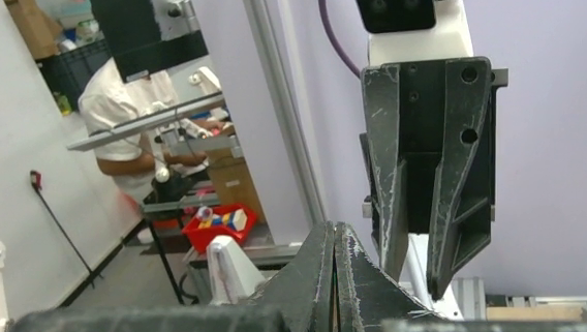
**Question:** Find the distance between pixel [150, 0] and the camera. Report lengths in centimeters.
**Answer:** 106.4 cm

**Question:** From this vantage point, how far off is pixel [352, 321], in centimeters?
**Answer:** 7.2 cm

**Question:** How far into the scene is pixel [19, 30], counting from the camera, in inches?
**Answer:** 110.7 in

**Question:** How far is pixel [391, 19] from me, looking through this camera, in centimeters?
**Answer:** 24.5 cm

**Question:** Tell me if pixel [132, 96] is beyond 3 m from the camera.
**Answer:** Nope

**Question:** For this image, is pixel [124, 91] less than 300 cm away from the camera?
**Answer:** Yep

